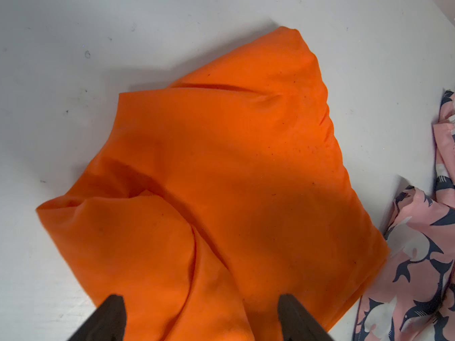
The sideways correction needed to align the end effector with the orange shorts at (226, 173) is 2 cm to the right.
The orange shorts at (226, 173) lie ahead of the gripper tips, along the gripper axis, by 13 cm.
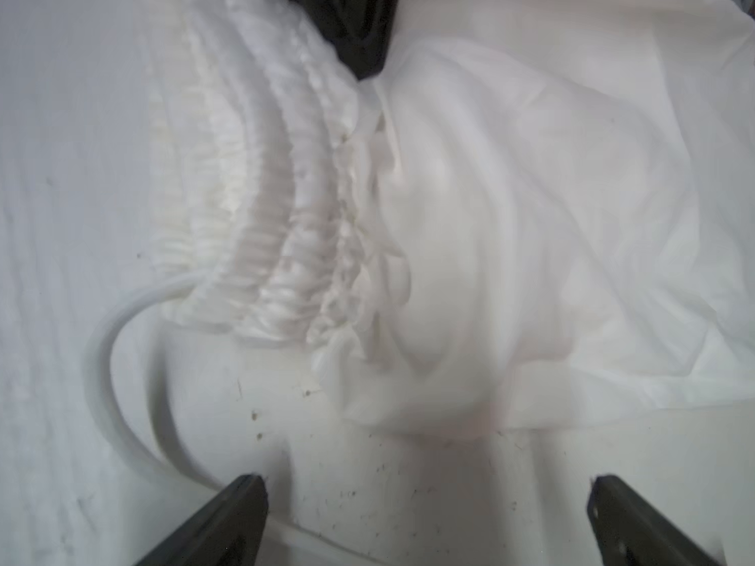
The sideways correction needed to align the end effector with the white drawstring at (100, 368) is 9 cm to the left.
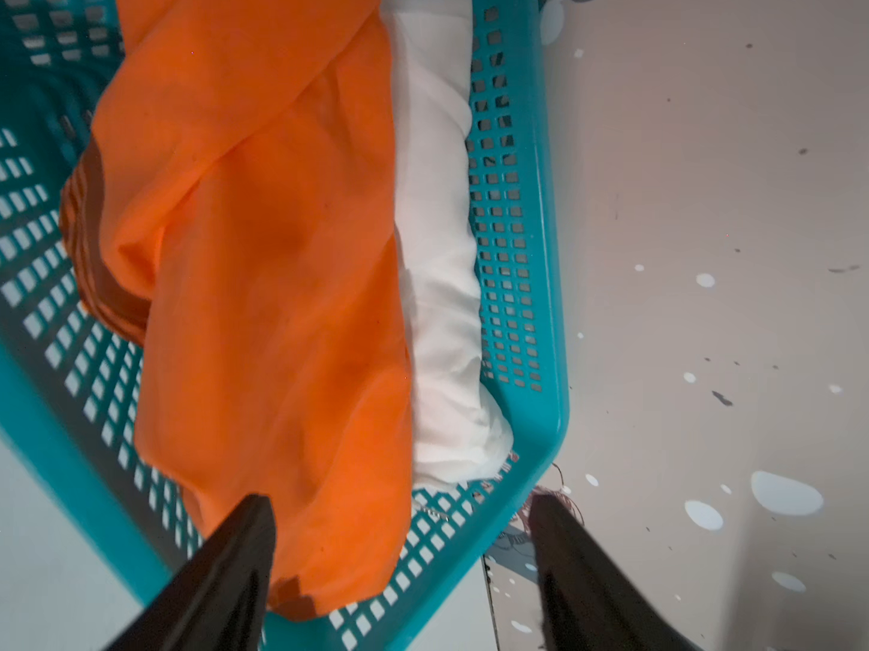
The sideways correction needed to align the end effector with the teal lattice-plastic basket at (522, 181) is 7 cm to the right.
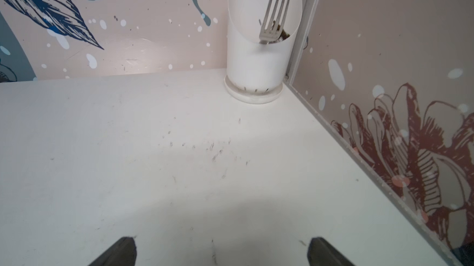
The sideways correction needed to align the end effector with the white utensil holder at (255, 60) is 5 cm to the right.
